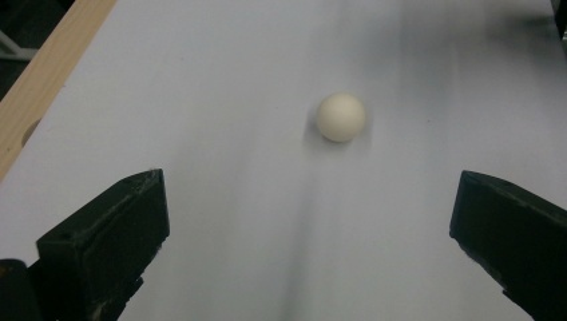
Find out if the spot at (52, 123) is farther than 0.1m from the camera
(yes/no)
yes
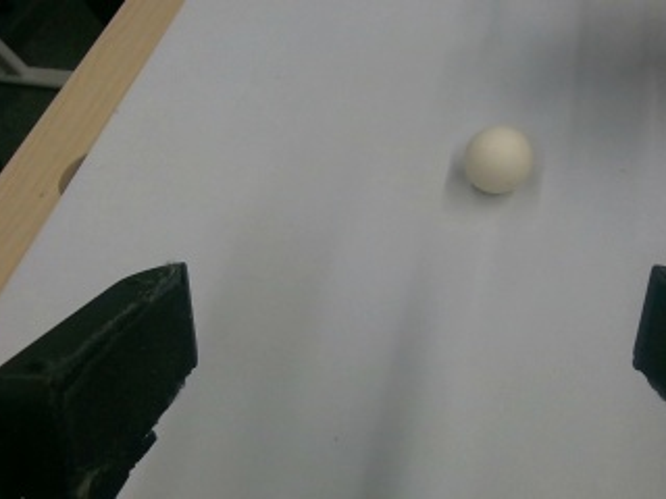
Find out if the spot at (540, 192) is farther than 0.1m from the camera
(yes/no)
yes
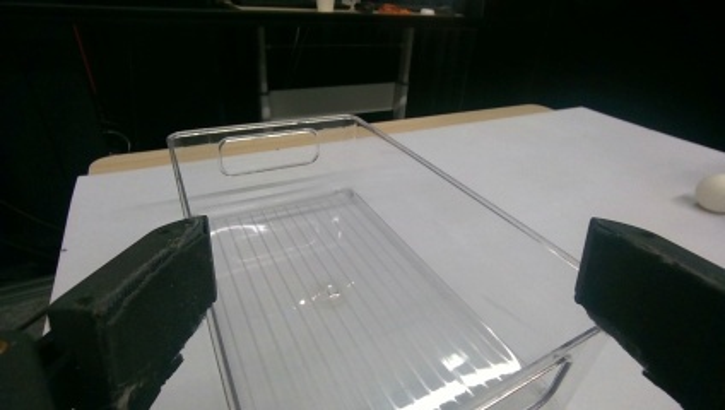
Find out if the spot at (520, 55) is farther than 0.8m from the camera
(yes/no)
yes
